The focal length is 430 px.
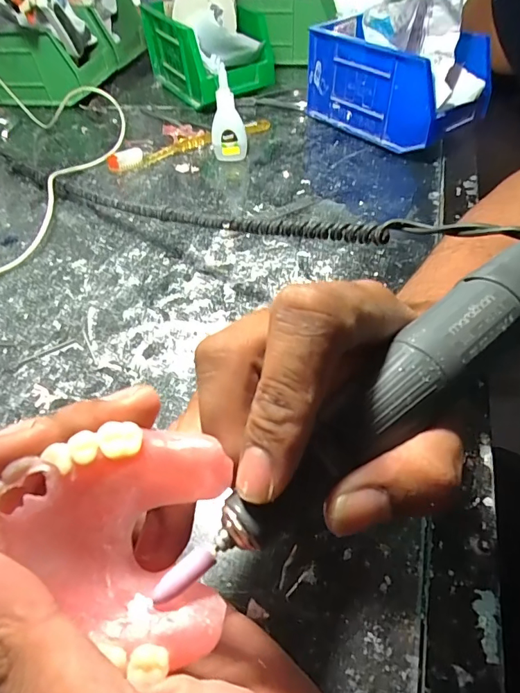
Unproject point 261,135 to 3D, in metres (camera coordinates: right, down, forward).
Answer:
(0.001, -0.241, 0.490)

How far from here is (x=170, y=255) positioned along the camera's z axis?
35.8 cm

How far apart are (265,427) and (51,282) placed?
0.991ft

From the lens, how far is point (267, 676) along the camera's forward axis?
12.4 cm

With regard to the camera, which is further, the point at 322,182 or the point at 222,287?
the point at 322,182

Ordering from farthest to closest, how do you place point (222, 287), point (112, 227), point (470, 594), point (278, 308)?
point (112, 227), point (222, 287), point (470, 594), point (278, 308)

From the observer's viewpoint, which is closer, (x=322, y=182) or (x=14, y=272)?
(x=14, y=272)

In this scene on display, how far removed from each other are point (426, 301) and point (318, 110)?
36.8cm

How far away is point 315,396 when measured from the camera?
10.5 cm

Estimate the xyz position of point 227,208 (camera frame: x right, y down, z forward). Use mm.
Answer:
(-31, -128, 399)

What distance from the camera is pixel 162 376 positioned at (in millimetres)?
279

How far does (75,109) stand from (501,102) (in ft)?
2.03

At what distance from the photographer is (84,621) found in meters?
0.10

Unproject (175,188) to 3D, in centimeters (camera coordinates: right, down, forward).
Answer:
(-8.4, -15.6, 42.6)

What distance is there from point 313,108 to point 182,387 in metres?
0.40

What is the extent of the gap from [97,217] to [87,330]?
5.62 inches

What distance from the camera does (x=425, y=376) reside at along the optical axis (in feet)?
0.40

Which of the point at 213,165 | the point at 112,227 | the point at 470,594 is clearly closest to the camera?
the point at 470,594

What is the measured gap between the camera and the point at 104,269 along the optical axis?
0.35 m

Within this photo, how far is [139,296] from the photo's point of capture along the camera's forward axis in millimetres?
328

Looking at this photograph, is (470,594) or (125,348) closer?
(470,594)

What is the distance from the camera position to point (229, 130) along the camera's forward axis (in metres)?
0.43
